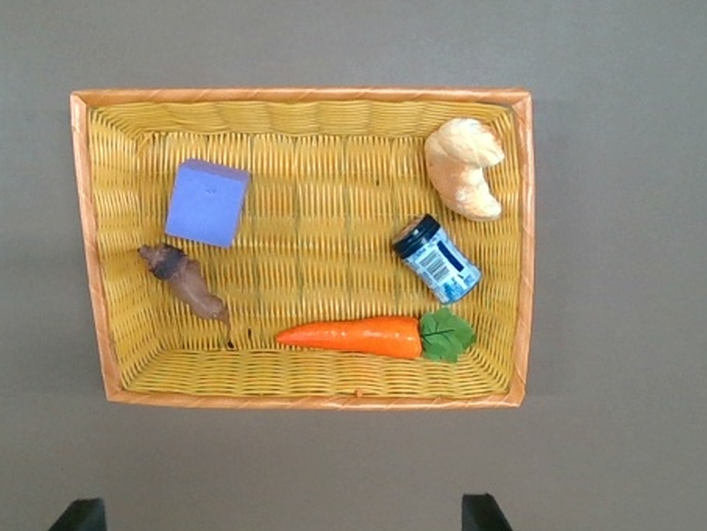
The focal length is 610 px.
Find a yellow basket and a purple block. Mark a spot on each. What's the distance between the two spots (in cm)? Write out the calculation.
Yellow basket: at (331, 156), depth ≈ 57.5 cm
Purple block: at (206, 200), depth ≈ 52.6 cm
Gap in the image plane ≈ 11.9 cm
Depth gap = 57.5 - 52.6 = 4.9 cm
Total distance = √(gap in the image plane² + depth gap²) = √(11.9² + 4.9²) = 12.9 cm
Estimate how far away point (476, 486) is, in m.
0.64
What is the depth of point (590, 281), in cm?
59.7
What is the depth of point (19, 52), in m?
0.57
